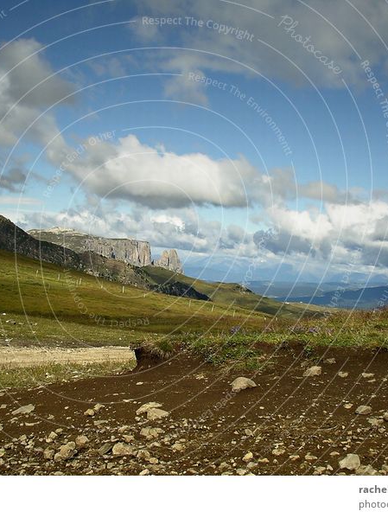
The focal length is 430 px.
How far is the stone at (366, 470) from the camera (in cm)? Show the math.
Opposite edges: (354, 472), (376, 472)
Real size ≈ 34.9 cm
Apparent size = 376 - 354 = 22 px
Distance = focal length · real size / apparent size = 430 · 34.9 / 22 = 682.1 cm
